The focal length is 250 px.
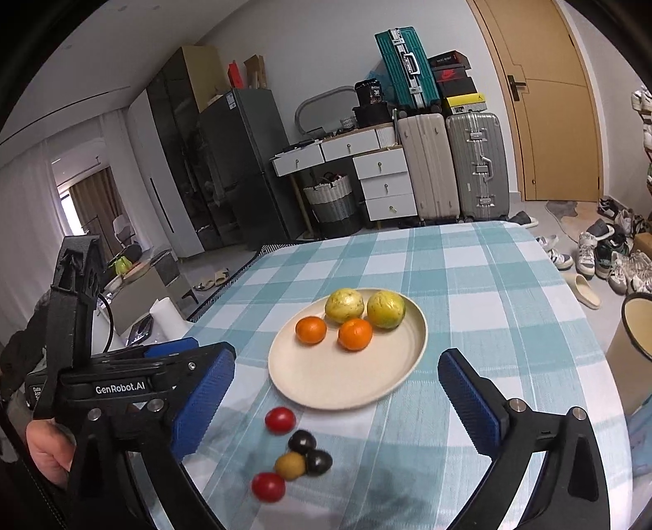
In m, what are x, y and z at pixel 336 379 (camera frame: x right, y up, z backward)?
(0.010, -0.117, -0.240)

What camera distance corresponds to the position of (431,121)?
48.74 inches

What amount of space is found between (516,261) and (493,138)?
1287 millimetres

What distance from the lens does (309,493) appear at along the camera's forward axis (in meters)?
0.140

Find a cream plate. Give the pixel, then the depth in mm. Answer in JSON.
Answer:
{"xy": [349, 377], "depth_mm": 238}

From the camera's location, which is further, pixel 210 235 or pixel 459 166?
pixel 210 235

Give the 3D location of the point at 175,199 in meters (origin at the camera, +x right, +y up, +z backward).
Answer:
(-1.710, 0.764, -2.460)

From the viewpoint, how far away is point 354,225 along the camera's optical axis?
188.5 centimetres

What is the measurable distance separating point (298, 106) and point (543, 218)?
2002 millimetres

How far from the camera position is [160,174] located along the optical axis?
2.357 metres

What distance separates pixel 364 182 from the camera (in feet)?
5.394

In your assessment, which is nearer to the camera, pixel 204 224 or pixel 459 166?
pixel 459 166

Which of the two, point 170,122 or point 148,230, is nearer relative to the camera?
point 170,122

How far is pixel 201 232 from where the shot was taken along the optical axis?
2585 mm

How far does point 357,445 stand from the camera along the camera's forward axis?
17.6cm

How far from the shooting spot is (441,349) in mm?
236

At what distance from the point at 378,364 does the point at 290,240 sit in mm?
1813

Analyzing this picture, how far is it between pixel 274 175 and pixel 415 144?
1.043m
